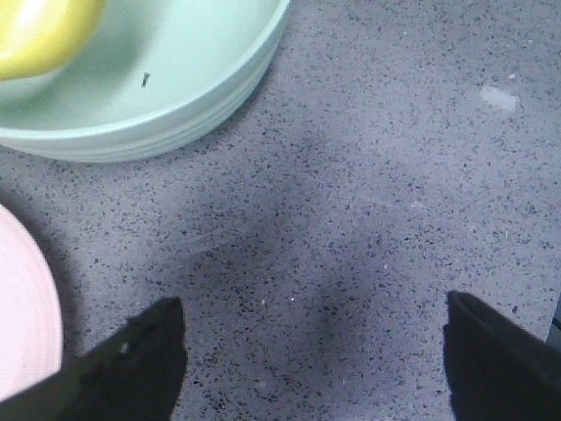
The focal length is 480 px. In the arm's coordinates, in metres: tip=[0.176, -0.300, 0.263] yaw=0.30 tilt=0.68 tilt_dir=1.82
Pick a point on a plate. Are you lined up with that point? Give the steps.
Plate: at (31, 337)
Where the gripper would land if lowered straight down: (292, 365)
Error right in the picture ≈ -0.126 m
Error up in the picture ≈ 0.010 m
Picture right, in the arm's axes = (cos(yaw), sin(yaw)) = (cos(0.30), sin(0.30)) = (0.955, 0.296)
Picture up, in the arm's axes = (-sin(yaw), cos(yaw)) = (-0.296, 0.955)
Move = error right × picture right + error up × picture up = -0.126 × (0.955, 0.296) + 0.010 × (-0.296, 0.955) = (-0.123, -0.028) m
Target = tip + move = (0.176, -0.300) + (-0.123, -0.028) = (0.053, -0.328) m
Length of the move = √((-0.123)² + (-0.028)²) = 0.126 m
Lined up (within 0.02 m)? 0.126 ≥ 0.02, so no
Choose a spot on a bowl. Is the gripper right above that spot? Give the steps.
Bowl: at (166, 68)
Where the gripper would land if lowered straight down: (292, 365)
Error right in the picture ≈ -0.082 m
Error up in the picture ≈ 0.169 m
Picture right, in the arm's axes = (cos(yaw), sin(yaw)) = (cos(0.30), sin(0.30)) = (0.955, 0.296)
Picture up, in the arm's axes = (-sin(yaw), cos(yaw)) = (-0.296, 0.955)
Move = error right × picture right + error up × picture up = -0.082 × (0.955, 0.296) + 0.169 × (-0.296, 0.955) = (-0.128, 0.137) m
Target = tip + move = (0.176, -0.300) + (-0.128, 0.137) = (0.048, -0.163) m
Length of the move = √((-0.128)² + 0.137²) = 0.187 m
Lined up (within 0.02 m)? 0.187 ≥ 0.02, so no
